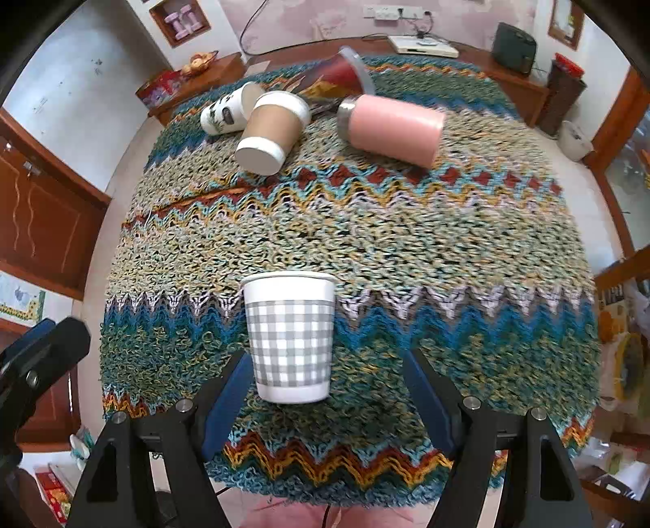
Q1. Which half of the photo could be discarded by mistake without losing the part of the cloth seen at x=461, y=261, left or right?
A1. left

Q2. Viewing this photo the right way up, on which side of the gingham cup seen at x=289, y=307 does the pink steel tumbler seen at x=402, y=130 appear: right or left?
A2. right

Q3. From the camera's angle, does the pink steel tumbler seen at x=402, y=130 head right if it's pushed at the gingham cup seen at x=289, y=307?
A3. no

